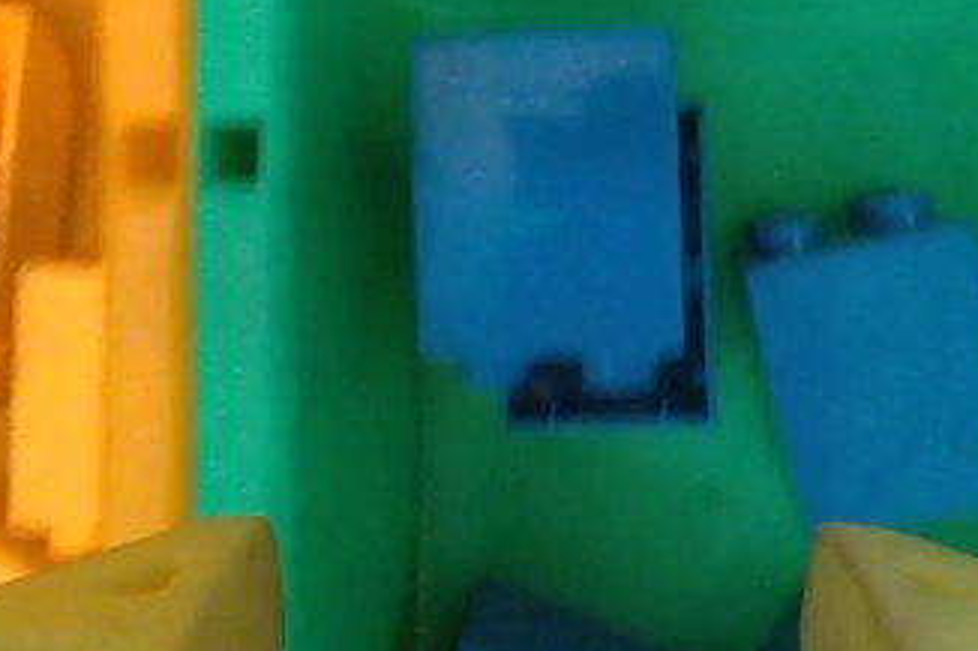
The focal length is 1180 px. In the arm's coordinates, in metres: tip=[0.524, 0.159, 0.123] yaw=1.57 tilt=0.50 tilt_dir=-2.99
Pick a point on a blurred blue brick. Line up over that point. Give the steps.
Blurred blue brick: at (550, 202)
Spot straight below the gripper: (584, 410)
Error right in the image ≈ -0.003 m
Error up in the image ≈ 0.030 m
Image right, in the arm's axes = (cos(yaw), sin(yaw)) = (cos(1.57), sin(1.57)) = (0.001, 1.000)
Image up, in the arm's axes = (-sin(yaw), cos(yaw)) = (-1.000, 0.001)
Move = error right · image right + error up · image up = -0.003 · (0.001, 1.000) + 0.030 · (-1.000, 0.001) = (-0.030, -0.003) m
New position = tip + move = (0.524, 0.159) + (-0.030, -0.003) = (0.494, 0.156) m
Distance to move = √((-0.030)² + (-0.003)²) = 0.030 m
Lined up before the move (within 0.02 m)? 0.030 ≥ 0.02, so no
